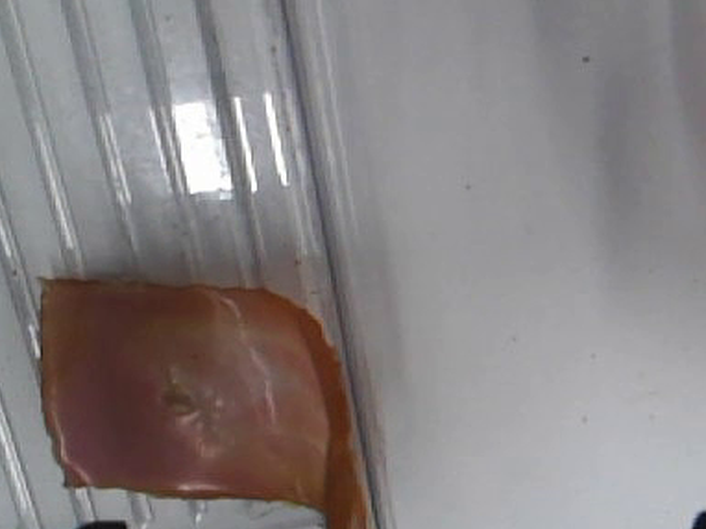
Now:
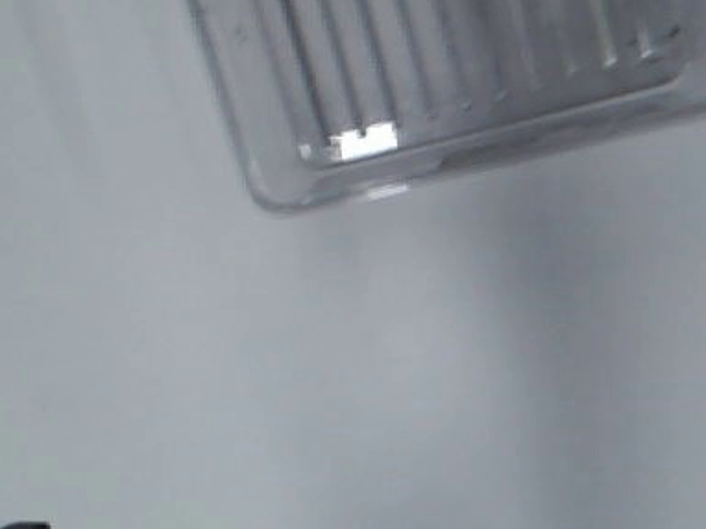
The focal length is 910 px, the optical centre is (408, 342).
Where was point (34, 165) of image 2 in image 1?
out of view
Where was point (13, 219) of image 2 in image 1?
out of view
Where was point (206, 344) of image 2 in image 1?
out of view
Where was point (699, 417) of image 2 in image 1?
out of view
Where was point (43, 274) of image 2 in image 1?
out of view
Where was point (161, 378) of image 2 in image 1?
out of view
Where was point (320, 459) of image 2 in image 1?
out of view
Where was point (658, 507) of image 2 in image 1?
out of view
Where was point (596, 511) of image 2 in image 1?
out of view
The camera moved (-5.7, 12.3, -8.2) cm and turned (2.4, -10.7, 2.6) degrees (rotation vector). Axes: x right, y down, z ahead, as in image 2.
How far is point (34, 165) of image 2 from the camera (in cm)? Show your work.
In image 1: out of view, so can't triangulate
Depth by eye ≈ 29.0 cm
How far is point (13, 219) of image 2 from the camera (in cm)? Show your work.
In image 1: out of view, so can't triangulate
Depth by eye ≈ 29.5 cm
